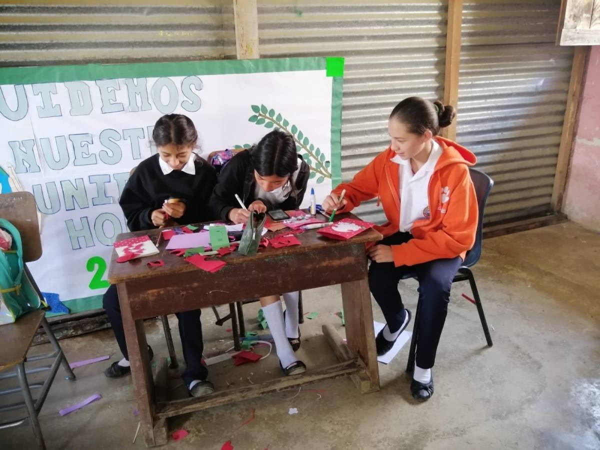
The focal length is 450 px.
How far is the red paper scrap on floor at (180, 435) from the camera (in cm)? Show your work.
Opposite edges: (171, 438), (187, 430)
True size ≈ 8.1 cm
Size in pixels = √((187 − 171)² + (438 − 430)²) = 18 px
Depth = focal length × true size / size in pixels = 450 × 8.1 / 18 = 202.5 cm
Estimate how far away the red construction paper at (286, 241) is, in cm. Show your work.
Opposite edges: (269, 244), (298, 239)
True size ≈ 13.0 cm
Size in pixels = √((298 − 269)² + (244 − 239)²) = 29 px
Depth = focal length × true size / size in pixels = 450 × 13.0 / 29 = 201.7 cm
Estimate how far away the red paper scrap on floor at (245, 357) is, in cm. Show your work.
Opposite edges: (233, 361), (261, 355)
True size ≈ 16.6 cm
Size in pixels = √((261 − 233)² + (361 − 355)²) = 29 px
Depth = focal length × true size / size in pixels = 450 × 16.6 / 29 = 257.6 cm
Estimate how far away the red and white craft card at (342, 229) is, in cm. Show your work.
Opposite edges: (321, 235), (369, 222)
True size ≈ 23.5 cm
Size in pixels = √((369 − 321)² + (235 − 222)²) = 50 px
Depth = focal length × true size / size in pixels = 450 × 23.5 / 50 = 211.5 cm
